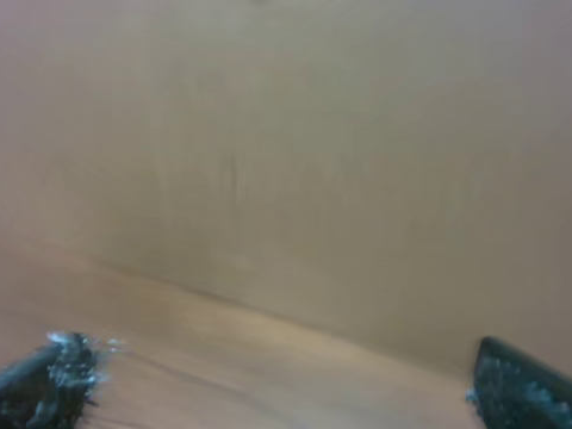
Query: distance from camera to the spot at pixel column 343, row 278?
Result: Somewhere near 59.8 cm.
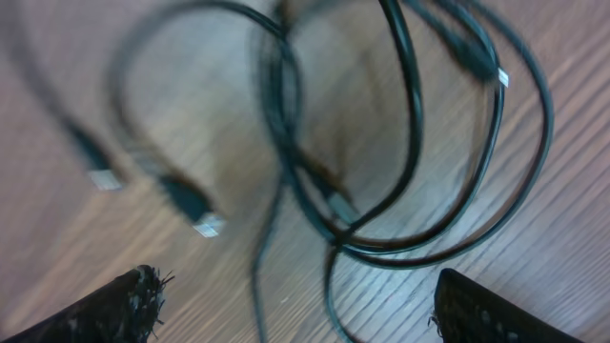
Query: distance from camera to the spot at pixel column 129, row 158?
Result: Somewhere near 19.3 cm.
